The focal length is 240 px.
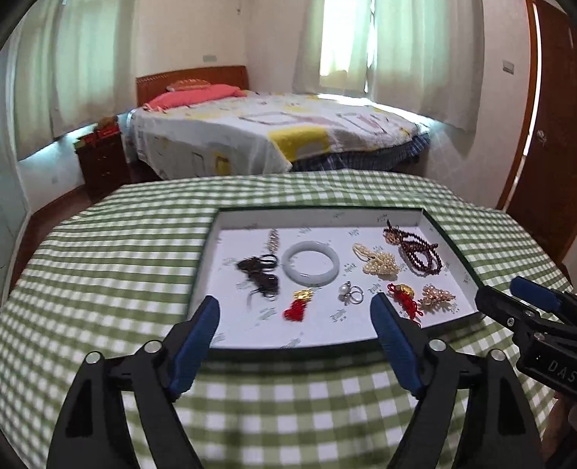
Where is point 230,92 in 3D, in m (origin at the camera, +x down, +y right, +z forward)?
(-1.346, -0.557, 1.884)

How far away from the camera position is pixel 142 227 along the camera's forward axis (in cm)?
34.3

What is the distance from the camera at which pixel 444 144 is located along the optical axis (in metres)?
1.35

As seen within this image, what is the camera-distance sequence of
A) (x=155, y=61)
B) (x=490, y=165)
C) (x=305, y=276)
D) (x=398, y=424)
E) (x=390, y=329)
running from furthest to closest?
(x=155, y=61) > (x=490, y=165) > (x=305, y=276) > (x=398, y=424) > (x=390, y=329)

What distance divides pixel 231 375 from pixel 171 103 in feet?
6.85

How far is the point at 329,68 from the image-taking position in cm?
160.2

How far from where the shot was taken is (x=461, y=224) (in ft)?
1.24

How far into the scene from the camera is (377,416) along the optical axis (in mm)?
141

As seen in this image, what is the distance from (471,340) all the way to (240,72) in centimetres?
308.9

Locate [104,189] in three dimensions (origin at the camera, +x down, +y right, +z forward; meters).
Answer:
(-0.401, -1.624, 1.568)

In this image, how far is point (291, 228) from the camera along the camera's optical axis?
0.35 metres

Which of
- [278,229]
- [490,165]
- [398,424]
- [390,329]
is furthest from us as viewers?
[490,165]

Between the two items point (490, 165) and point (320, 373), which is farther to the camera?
point (490, 165)

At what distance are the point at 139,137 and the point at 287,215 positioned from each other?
174.0 cm

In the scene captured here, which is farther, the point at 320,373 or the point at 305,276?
the point at 305,276

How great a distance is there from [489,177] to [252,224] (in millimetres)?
1761

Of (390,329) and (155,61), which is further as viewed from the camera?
(155,61)

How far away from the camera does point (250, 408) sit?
15.1cm

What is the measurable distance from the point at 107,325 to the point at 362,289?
0.30 meters

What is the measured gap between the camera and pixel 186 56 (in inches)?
70.99

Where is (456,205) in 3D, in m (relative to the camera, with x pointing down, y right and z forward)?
(-0.070, 0.391, 0.441)

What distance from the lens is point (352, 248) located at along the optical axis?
1.023 ft

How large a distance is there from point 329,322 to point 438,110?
171.9cm
